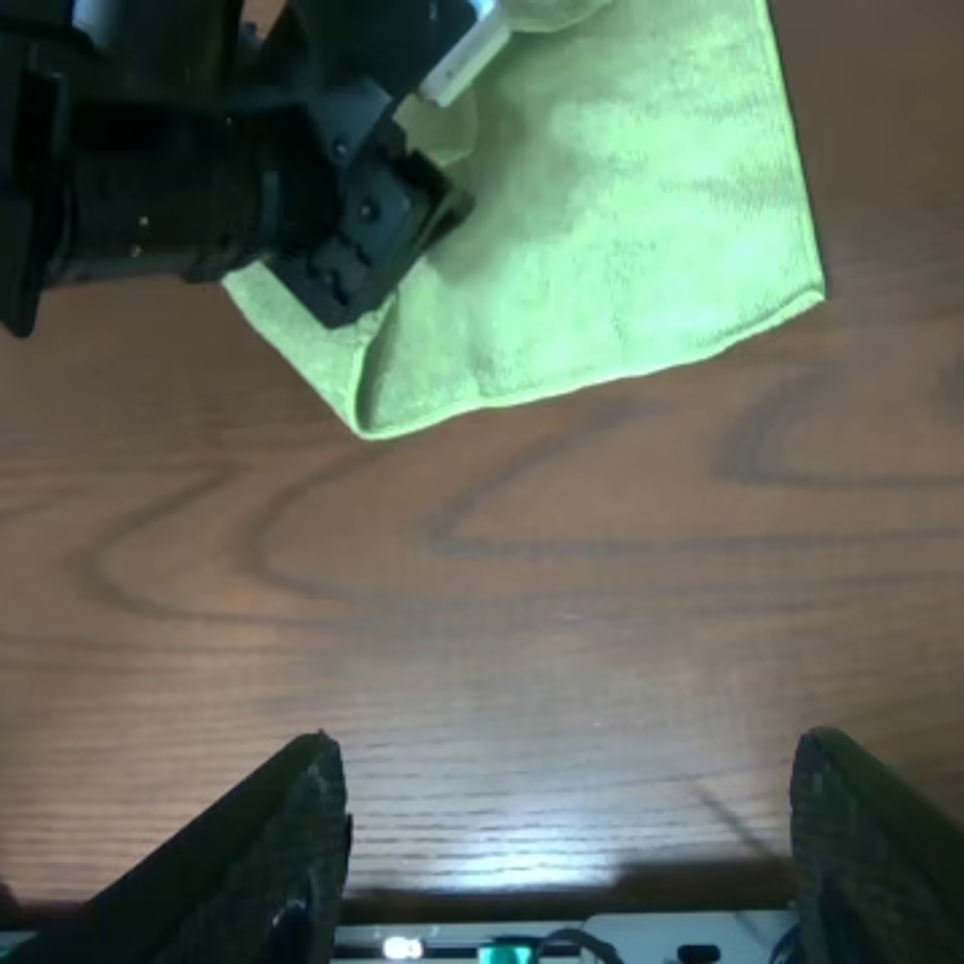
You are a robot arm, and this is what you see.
Prompt: Determine the left-right offset of the green cloth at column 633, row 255 from the fingertips. I need it in cm. No need to be exact. Write numbers in words.
Response: Right: three centimetres.

Prompt: Would the green cloth remain out ahead of the end effector after it moves 56 centimetres forward? Write 1 for yes and 0 for no.
Response: 0

